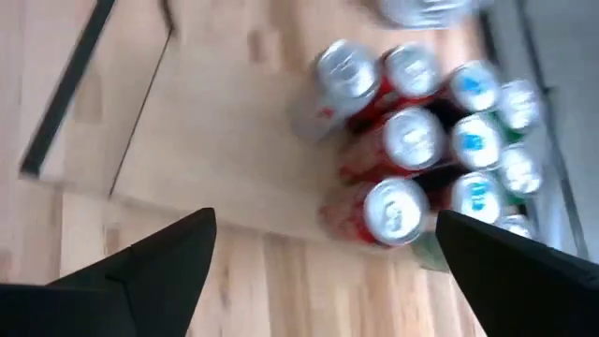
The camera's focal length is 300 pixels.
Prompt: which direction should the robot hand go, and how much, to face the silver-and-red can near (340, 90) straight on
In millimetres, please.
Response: Along its own axes, the gripper should go toward the silver-and-red can near (340, 90) by 18 millimeters right and 28 millimeters up.

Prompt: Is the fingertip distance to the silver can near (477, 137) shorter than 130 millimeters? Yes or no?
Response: no

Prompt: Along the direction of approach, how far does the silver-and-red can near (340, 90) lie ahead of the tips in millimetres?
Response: The silver-and-red can near (340, 90) lies ahead of the gripper tips, along the gripper axis, by 165 millimeters.

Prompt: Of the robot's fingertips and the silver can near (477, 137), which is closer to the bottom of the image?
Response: The robot's fingertips are nearer the bottom of the image than the silver can near (477, 137).

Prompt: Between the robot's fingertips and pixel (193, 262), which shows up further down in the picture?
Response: In the picture, pixel (193, 262) appears further down.

